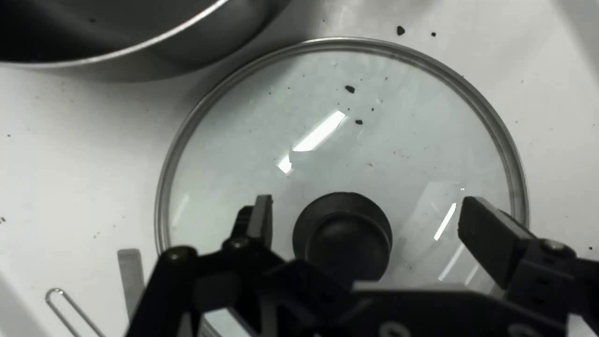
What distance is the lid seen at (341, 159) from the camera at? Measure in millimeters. 242 mm
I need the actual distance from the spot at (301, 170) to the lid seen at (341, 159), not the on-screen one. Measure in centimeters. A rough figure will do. 3 cm
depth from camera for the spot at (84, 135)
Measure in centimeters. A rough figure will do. 24 cm
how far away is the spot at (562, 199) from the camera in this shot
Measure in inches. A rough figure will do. 10 in
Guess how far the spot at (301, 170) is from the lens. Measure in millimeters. 243 mm
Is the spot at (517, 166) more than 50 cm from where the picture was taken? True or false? false
